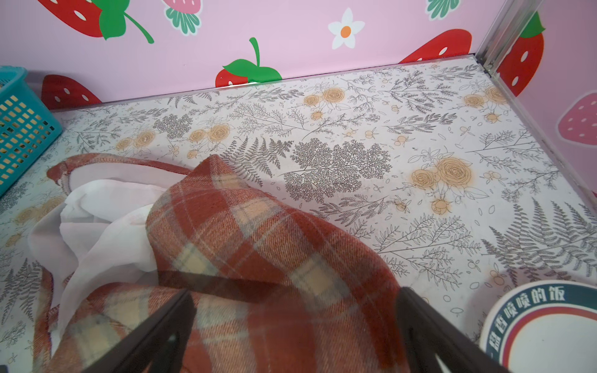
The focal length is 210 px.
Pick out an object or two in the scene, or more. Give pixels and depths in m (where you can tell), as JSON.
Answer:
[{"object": "plaid skirt", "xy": [258, 258], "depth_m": 0.189}, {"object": "blue mesh basket", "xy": [22, 135]}]

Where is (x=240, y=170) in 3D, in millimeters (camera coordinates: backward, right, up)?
(-325, -84, 16)

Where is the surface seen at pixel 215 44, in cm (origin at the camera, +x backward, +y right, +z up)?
(-40.1, -15.1, 24.6)

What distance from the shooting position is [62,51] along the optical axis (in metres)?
0.412

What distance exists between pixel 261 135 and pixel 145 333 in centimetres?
31.1

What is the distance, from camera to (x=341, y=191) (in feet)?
0.930

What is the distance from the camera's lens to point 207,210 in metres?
0.209

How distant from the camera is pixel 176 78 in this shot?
456mm

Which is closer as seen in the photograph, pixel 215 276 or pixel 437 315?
pixel 437 315

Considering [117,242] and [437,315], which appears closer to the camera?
[437,315]

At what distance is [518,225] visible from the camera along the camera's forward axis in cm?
23.4

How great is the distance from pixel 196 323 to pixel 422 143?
33.9cm

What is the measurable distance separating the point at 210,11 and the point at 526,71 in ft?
1.795

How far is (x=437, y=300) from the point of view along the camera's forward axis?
21.0cm

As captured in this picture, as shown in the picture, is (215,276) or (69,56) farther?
(69,56)

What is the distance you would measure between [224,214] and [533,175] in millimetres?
371

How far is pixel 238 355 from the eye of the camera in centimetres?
15.9

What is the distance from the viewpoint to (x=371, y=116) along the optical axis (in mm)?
343
